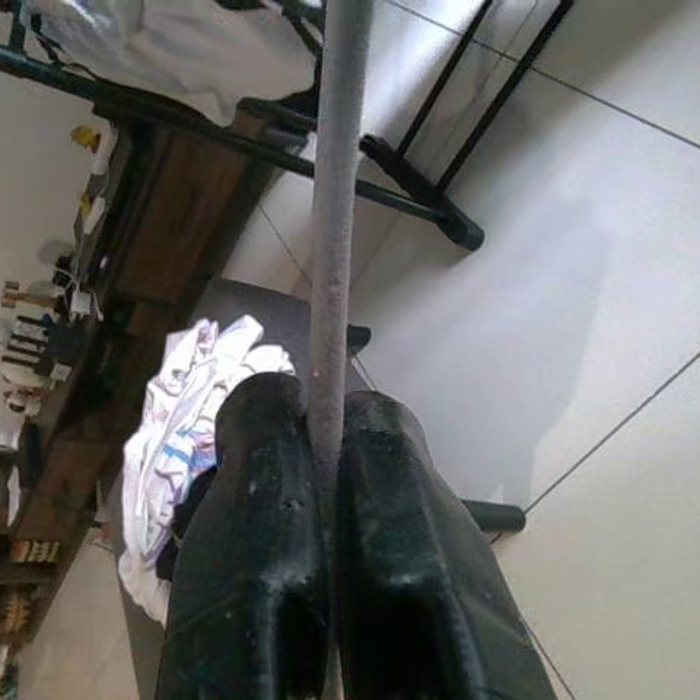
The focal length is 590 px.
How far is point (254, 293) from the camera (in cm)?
97.1
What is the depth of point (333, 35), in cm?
6.3
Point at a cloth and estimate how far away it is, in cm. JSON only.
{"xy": [172, 448], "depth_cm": 73.2}
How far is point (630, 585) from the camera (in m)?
0.706
